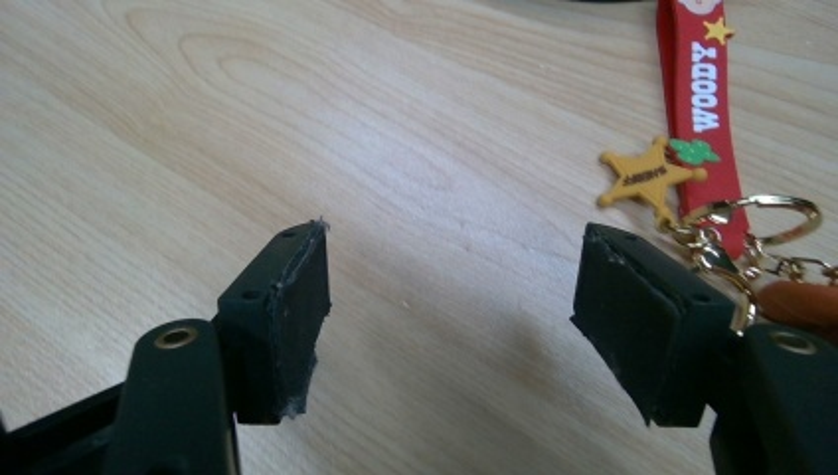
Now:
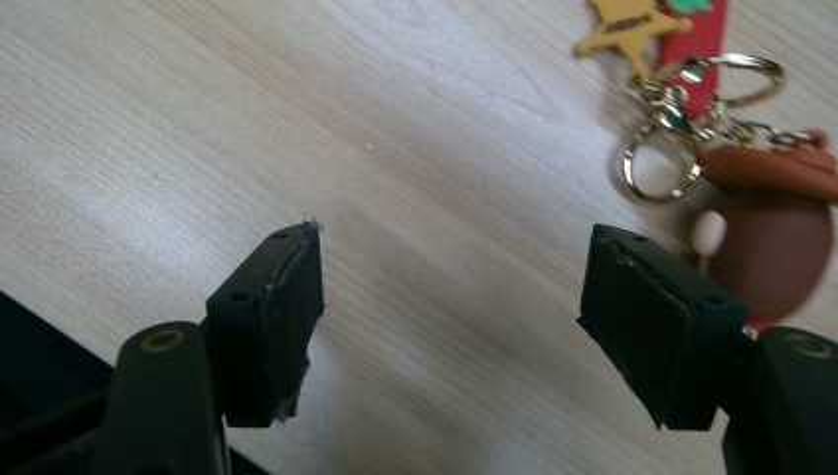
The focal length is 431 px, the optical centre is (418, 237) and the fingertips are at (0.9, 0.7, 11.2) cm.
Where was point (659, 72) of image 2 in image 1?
[687, 216]
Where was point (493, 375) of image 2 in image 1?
out of view
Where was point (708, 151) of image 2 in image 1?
[759, 289]
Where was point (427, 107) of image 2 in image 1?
[461, 263]
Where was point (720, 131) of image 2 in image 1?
[765, 268]
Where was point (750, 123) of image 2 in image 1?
[795, 258]
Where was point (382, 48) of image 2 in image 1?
[414, 211]
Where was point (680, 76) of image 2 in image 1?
[709, 219]
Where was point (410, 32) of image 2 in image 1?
[439, 196]
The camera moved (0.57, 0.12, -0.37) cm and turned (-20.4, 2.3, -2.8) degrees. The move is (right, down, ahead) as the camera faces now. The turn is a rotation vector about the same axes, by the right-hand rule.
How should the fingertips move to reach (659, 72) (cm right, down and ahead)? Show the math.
Match in image 1: (687, 216)
Lens distortion: small
With the camera's turn undone = (687, 216) rotated by (20.4, -2.3, 2.8) degrees = (688, 69)
Shift in x = 688 - 659 = 29 px
Pixels from centre = 688 - 418 = 270 px
Depth = (focal length * move right - pixels from centre * move ahead) / shift = (431 * 0.57 - 270 * (-0.37)) / 29 = (245.67 - (-99.9)) / 29 = 345.57 / 29 = 11.9 cm
Right of the camera = (x - centre x) * depth / focal length = (659 - 418) * 11.9 / 431 = 6.7 cm
Down from the camera = (y - centre y) * depth / focal length = (72 - 237) * 11.9 / 431 = -4.6 cm
From the fingertips = (right, down, depth) - fingertips = (6.7, -4.6, 11.9) - (0.9, 0.7, 11.2) = (5.8, -5.3, 0.7) cm
Between the fingers? no
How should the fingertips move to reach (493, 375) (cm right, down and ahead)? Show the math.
Match in image 1: out of view, so can't triangulate
Depth by eye: about 12.5 cm
Right of the camera = (x - centre x) * depth / focal length = (493 - 418) * 12.5 / 431 = 2.2 cm
Down from the camera = (y - centre y) * depth / focal length = (375 - 237) * 12.5 / 431 = 4.0 cm
From the fingertips = (right, down, depth) - fingertips = (2.2, 4.0, 12.5) - (0.9, 0.7, 11.2) = (1.3, 3.3, 1.3) cm
Between the fingers? no
